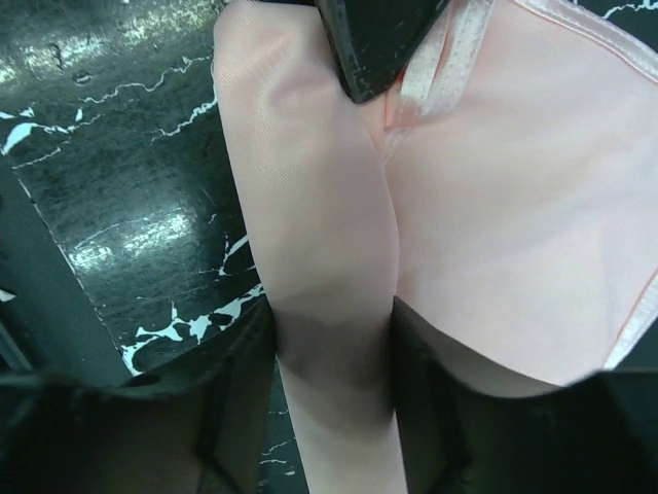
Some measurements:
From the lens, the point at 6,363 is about 141 millimeters away.
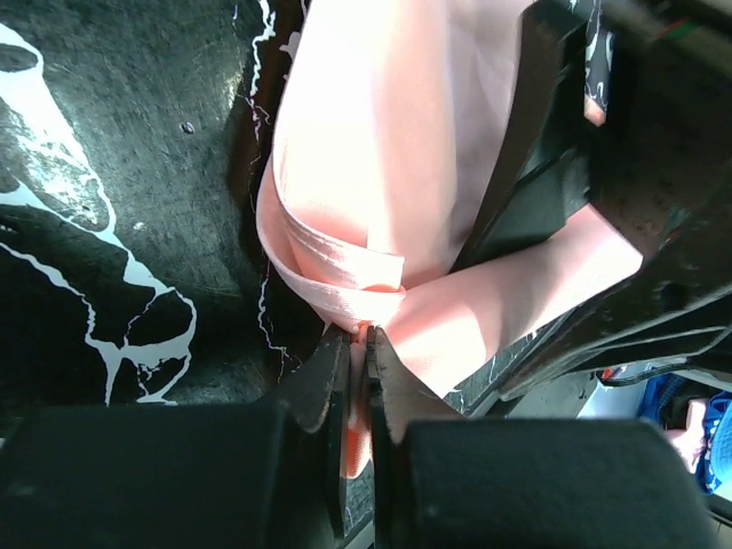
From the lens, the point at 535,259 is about 197 millimeters away.
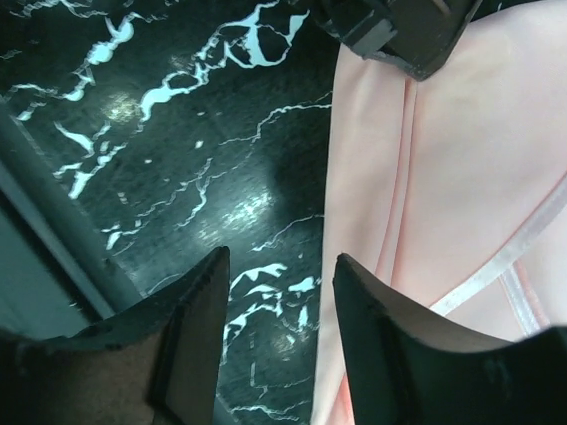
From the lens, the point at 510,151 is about 176 millimeters away.
